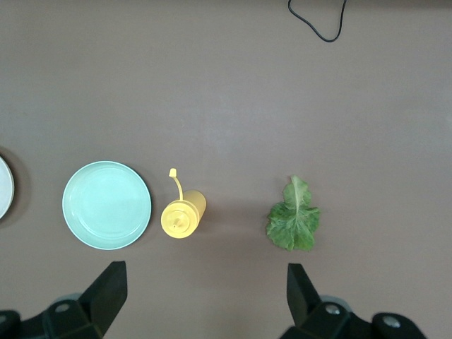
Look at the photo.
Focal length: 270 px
**Question:** If the arm must approach the green lettuce leaf seen at (292, 225) from the side without crossing over the yellow squeeze bottle seen at (181, 217) in the image, should it come from the right or left?
**Answer:** right

**Question:** Between the green lettuce leaf seen at (292, 225) and the yellow squeeze bottle seen at (181, 217), which would min() with key set to pixel x return, the yellow squeeze bottle seen at (181, 217) or the green lettuce leaf seen at (292, 225)?
**Answer:** the yellow squeeze bottle

